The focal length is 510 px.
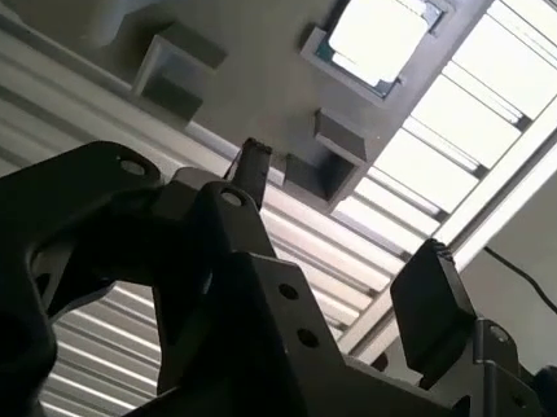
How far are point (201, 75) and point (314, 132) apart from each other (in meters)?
0.07

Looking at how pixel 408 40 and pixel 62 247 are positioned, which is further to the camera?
pixel 408 40

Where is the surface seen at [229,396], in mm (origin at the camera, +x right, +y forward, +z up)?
(-7, 73, -27)

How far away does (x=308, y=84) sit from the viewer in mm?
300

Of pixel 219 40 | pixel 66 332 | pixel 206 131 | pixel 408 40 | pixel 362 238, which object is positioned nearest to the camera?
pixel 408 40

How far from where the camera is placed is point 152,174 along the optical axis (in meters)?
0.11

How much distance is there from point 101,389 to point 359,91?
339 mm

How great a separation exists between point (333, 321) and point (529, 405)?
316 millimetres

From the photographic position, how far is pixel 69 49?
0.31 metres

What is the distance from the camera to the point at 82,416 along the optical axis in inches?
18.43

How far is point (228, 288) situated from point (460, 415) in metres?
0.05

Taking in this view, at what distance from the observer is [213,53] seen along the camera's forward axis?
0.929 ft

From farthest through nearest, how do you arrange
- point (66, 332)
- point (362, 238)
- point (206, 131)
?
point (66, 332), point (362, 238), point (206, 131)

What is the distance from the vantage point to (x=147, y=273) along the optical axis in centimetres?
10.4

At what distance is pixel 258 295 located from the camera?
0.265 feet

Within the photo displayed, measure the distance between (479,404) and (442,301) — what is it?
0.04 meters

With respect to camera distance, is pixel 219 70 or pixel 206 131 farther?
pixel 206 131

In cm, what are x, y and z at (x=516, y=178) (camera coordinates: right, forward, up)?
(15.8, 32.8, 2.0)

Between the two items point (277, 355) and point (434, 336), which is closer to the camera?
point (277, 355)

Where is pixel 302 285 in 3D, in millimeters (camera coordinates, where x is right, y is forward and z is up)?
(4, 88, -13)

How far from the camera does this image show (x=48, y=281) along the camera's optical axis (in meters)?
0.08

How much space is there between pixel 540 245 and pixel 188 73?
4.141ft

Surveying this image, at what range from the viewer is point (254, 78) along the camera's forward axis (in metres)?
0.30
